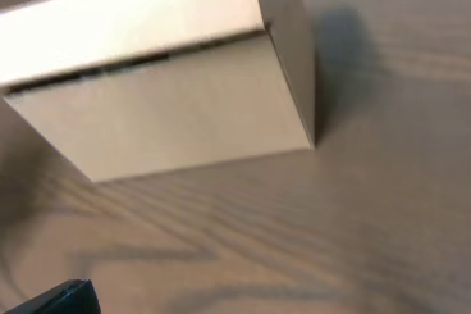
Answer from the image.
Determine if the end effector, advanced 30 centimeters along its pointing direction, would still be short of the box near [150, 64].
no
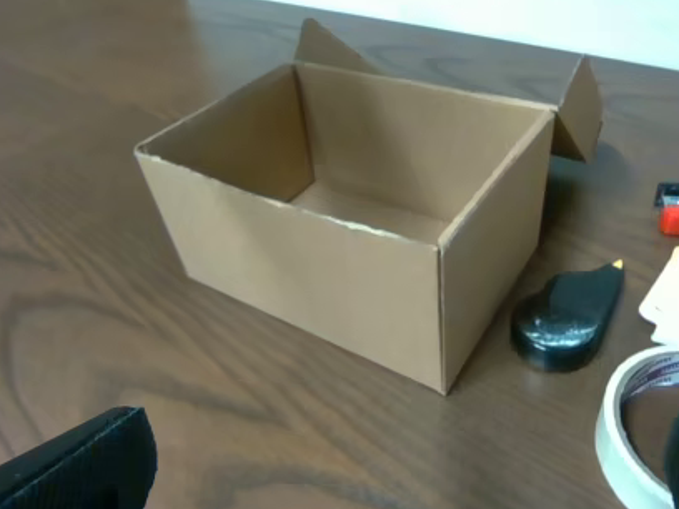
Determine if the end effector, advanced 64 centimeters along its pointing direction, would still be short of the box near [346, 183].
no
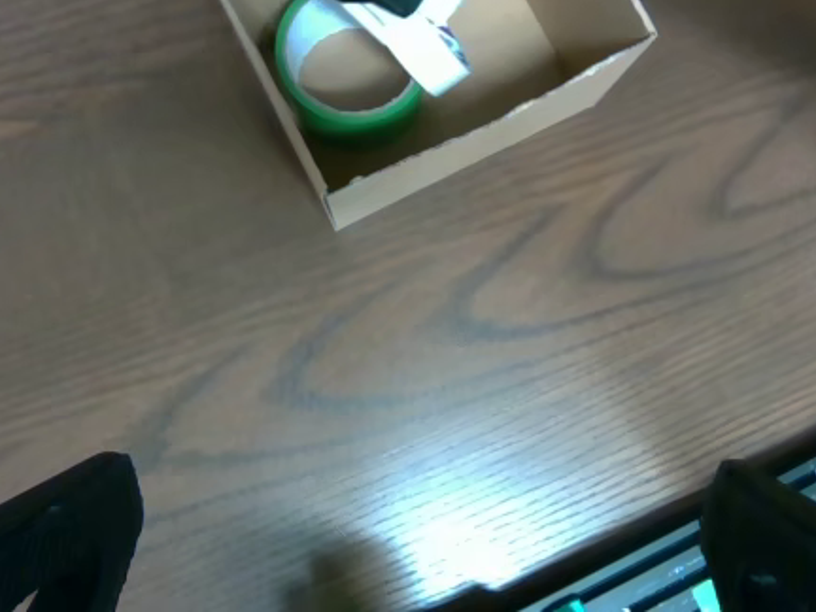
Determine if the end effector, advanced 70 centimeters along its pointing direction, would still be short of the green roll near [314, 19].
no
